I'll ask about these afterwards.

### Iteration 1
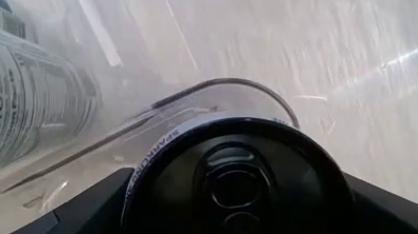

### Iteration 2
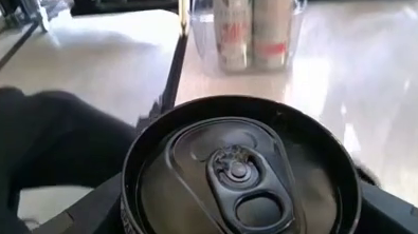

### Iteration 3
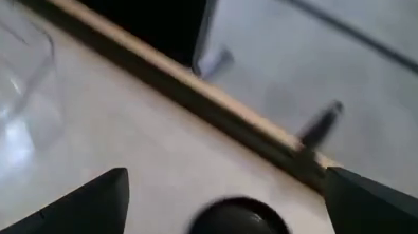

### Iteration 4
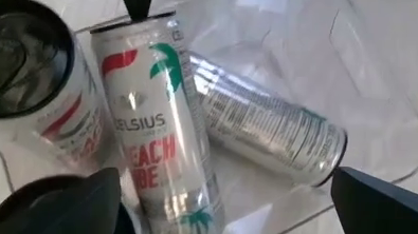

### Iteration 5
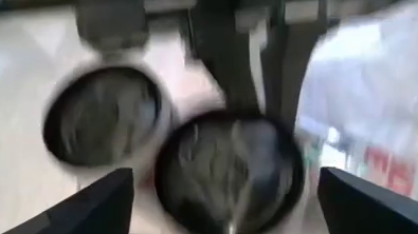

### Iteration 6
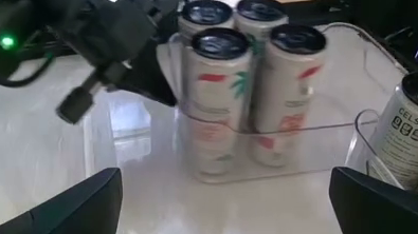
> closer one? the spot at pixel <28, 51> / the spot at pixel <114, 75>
Going with the spot at pixel <114, 75>.
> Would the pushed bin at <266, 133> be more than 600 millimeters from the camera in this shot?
no
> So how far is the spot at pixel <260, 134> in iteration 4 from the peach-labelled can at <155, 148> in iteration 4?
I'd say 90 millimeters.
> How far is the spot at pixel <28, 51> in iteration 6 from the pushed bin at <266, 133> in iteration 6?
Around 425 millimeters.
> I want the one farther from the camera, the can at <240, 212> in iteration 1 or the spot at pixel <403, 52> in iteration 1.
The spot at pixel <403, 52> in iteration 1 is more distant.
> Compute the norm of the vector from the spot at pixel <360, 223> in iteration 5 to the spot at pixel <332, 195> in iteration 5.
About 14 millimeters apart.
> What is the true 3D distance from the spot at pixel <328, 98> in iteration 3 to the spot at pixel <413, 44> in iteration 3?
About 710 millimeters apart.
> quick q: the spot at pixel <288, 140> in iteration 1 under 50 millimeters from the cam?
no
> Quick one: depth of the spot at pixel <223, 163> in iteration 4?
Around 307 millimeters.
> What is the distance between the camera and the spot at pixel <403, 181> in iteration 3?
About 1473 millimeters.
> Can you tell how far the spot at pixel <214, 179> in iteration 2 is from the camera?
Close to 81 millimeters.
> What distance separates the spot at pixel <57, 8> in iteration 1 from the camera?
Maybe 232 millimeters.
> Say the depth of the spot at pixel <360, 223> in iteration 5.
Somewhere near 84 millimeters.
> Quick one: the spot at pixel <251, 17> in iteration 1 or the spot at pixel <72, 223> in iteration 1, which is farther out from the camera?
I think the spot at pixel <251, 17> in iteration 1.
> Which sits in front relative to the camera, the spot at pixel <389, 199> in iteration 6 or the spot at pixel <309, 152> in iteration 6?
Pretty sure it's the spot at pixel <389, 199> in iteration 6.
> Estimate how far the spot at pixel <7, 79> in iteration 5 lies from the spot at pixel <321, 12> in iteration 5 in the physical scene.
Approximately 373 millimeters.
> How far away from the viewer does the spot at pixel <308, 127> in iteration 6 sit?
474 millimeters.
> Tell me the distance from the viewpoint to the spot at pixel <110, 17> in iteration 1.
About 236 millimeters.
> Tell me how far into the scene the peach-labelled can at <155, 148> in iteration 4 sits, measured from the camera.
213 millimeters.
